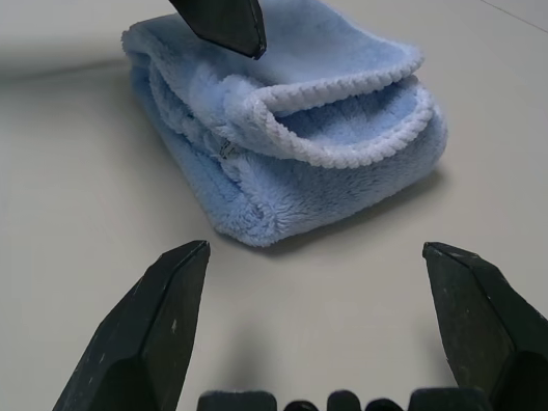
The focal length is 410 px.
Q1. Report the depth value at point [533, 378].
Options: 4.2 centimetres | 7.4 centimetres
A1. 7.4 centimetres

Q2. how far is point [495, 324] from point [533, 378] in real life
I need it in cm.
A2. 1.2 centimetres

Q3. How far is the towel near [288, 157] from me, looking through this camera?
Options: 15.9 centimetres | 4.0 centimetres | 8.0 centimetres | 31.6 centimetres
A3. 15.9 centimetres

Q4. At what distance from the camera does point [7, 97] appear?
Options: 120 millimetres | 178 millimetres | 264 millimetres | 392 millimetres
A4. 264 millimetres

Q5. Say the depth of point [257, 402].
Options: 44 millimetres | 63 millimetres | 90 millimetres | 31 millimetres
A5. 63 millimetres

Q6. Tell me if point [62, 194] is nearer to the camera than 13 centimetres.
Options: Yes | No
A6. No

